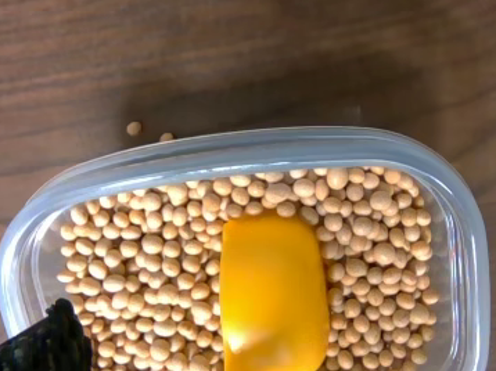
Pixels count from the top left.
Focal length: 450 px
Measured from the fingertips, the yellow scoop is 5.8 centimetres away.
